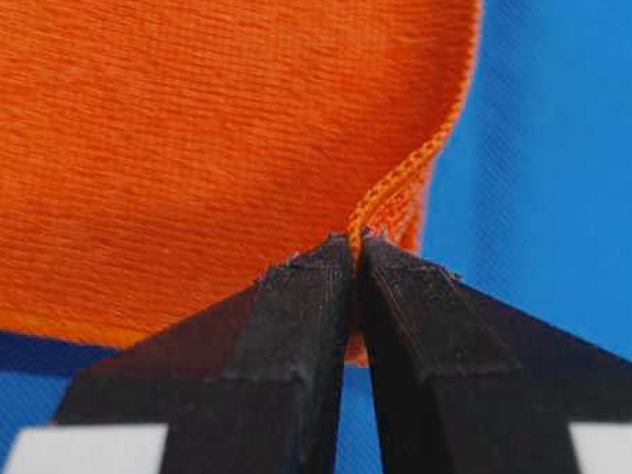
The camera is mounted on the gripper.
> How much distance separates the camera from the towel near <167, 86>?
It's about 18.8 cm away.
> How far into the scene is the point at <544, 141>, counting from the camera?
Looks like 20.9 cm.
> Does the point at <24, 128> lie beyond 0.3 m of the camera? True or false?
False.
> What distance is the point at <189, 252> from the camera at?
That's 18.4 cm.
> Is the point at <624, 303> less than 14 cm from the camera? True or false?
False.
